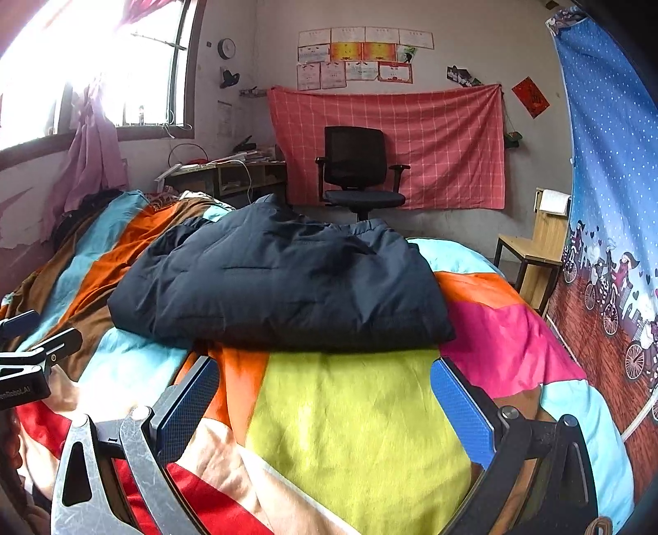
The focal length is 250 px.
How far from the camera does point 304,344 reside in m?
0.292

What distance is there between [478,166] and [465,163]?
0.384 feet

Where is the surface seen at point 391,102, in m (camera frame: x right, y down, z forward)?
(0.503, -1.394, 1.504)

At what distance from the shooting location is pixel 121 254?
54.2 cm

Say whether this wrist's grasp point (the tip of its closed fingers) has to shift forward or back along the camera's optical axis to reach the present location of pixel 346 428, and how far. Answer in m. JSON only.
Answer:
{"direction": "forward", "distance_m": 0.090}

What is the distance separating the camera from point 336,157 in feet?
5.302

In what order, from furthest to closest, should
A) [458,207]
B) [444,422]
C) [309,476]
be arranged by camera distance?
[458,207]
[444,422]
[309,476]

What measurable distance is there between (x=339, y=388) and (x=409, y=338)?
0.323 ft

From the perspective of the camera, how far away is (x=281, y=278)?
288 mm

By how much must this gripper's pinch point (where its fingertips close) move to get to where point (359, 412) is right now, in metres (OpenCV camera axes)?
(0.033, 0.090, 0.102)

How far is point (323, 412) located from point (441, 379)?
17.0 centimetres

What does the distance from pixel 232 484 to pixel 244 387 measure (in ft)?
0.383

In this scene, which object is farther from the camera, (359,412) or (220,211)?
(220,211)

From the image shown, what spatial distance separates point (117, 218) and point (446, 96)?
2.180 metres

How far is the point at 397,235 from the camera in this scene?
1.378 feet

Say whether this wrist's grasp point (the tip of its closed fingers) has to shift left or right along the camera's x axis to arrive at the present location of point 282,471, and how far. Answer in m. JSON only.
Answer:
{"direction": "left", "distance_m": 0.040}

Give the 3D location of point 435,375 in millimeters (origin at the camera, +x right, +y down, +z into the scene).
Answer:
(51, 41, 106)

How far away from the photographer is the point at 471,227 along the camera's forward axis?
1819mm

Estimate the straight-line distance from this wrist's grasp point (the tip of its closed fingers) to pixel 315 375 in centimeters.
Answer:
15.9

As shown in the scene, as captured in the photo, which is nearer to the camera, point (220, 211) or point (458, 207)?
point (220, 211)

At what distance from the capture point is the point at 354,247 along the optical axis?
0.371 meters

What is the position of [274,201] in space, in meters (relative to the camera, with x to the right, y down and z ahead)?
(-0.089, -0.150, 0.421)

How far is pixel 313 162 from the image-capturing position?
71.49 inches

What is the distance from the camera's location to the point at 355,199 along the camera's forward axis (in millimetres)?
1409

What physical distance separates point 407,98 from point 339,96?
52.2 cm

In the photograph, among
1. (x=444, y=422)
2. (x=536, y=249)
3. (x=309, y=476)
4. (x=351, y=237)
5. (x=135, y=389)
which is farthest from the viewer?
(x=536, y=249)
